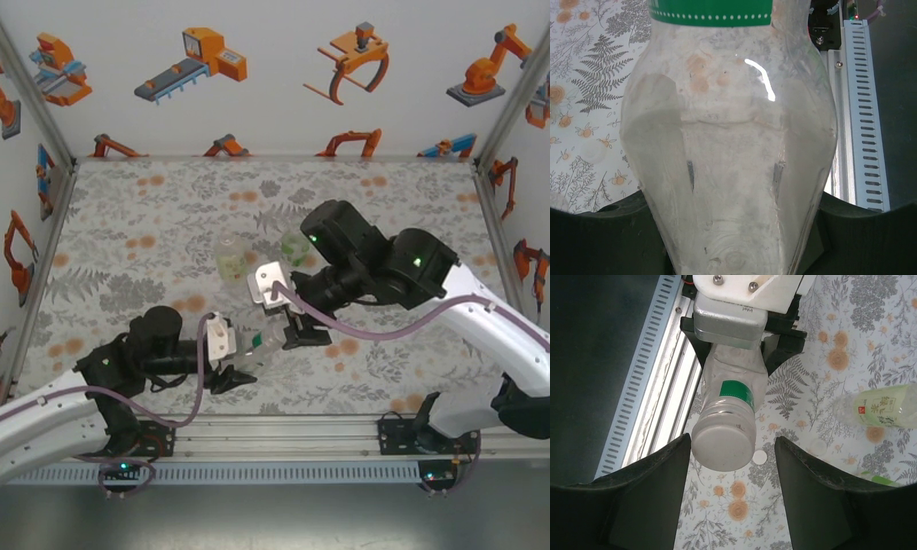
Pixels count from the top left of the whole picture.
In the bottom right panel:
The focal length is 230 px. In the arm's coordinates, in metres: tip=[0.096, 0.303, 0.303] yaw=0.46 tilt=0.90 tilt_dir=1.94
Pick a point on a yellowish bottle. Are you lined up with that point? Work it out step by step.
Yellowish bottle: at (885, 407)
Going straight down, the gripper lands at: (731, 440)
Gap right in the image: about 0.232 m
Gap up in the image: about 0.031 m
Image right, in the arm's axes = (cos(yaw), sin(yaw)) = (cos(0.46), sin(0.46)) = (0.896, 0.444)
Image up, in the arm's axes = (-sin(yaw), cos(yaw)) = (-0.444, 0.896)
Move = gap right * image right + gap up * image up = 0.232 * (0.896, 0.444) + 0.031 * (-0.444, 0.896) = (0.194, 0.131) m
Target = tip + move = (0.096, 0.303) + (0.194, 0.131) = (0.290, 0.434) m
Distance to move = sqrt(0.194^2 + 0.131^2) = 0.234 m
Lined up (within 0.02 m)? 0.234 >= 0.02, so no
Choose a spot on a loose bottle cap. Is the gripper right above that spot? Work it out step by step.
Loose bottle cap: at (760, 457)
Going straight down, the gripper lands at: (731, 440)
Gap right in the image: about 0.083 m
Gap up in the image: about -0.061 m
Image right, in the arm's axes = (cos(yaw), sin(yaw)) = (cos(0.46), sin(0.46)) = (0.896, 0.444)
Image up, in the arm's axes = (-sin(yaw), cos(yaw)) = (-0.444, 0.896)
Move = gap right * image right + gap up * image up = 0.083 * (0.896, 0.444) + (-0.061) * (-0.444, 0.896) = (0.101, -0.018) m
Target = tip + move = (0.096, 0.303) + (0.101, -0.018) = (0.197, 0.285) m
Distance to move = sqrt(0.101^2 + (-0.018)^2) = 0.103 m
Lined up (within 0.02 m)? 0.103 >= 0.02, so no
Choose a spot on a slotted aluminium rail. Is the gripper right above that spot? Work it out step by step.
Slotted aluminium rail: at (659, 389)
Going straight down, the gripper lands at: (731, 440)
Gap right in the image: about -0.112 m
Gap up in the image: about 0.068 m
Image right, in the arm's axes = (cos(yaw), sin(yaw)) = (cos(0.46), sin(0.46)) = (0.896, 0.444)
Image up, in the arm's axes = (-sin(yaw), cos(yaw)) = (-0.444, 0.896)
Move = gap right * image right + gap up * image up = -0.112 * (0.896, 0.444) + 0.068 * (-0.444, 0.896) = (-0.131, 0.011) m
Target = tip + move = (0.096, 0.303) + (-0.131, 0.011) = (-0.035, 0.314) m
Distance to move = sqrt((-0.131)^2 + 0.011^2) = 0.131 m
Lined up (within 0.02 m)? 0.131 >= 0.02, so no
